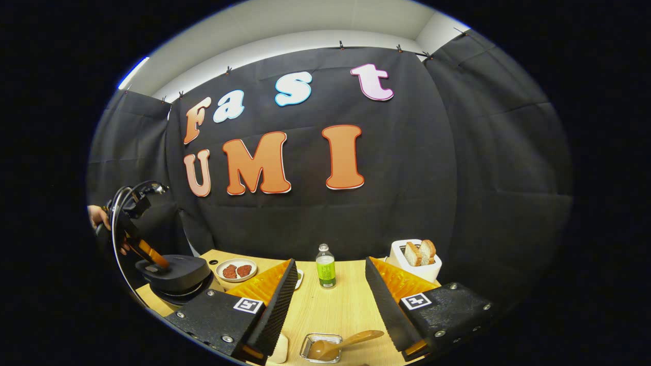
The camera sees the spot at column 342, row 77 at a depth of 0.69 m.
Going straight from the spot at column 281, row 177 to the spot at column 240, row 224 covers 0.40 m.
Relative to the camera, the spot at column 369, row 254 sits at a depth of 0.73 m.
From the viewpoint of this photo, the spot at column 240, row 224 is 0.80 m away.
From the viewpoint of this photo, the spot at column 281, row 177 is 0.75 m away.
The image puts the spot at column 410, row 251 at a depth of 0.41 m.
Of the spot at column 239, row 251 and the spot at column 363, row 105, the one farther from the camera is the spot at column 239, row 251.
